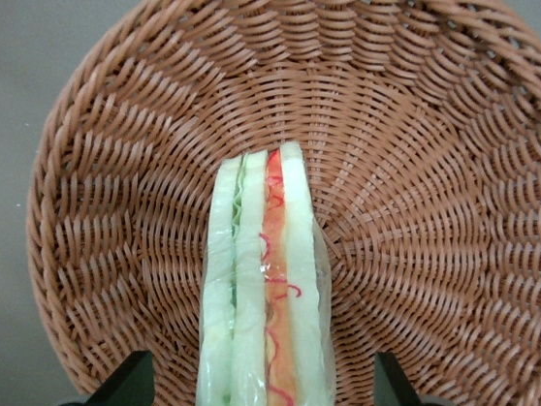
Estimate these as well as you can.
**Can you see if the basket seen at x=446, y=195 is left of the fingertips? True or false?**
false

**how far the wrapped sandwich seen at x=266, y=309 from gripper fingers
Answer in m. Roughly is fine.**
approximately 0.03m

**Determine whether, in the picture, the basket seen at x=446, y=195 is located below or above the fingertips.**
above

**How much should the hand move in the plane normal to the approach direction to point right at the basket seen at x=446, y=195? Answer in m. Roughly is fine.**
0.10m right / 0.07m up

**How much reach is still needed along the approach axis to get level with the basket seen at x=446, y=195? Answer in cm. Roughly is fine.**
approximately 7cm

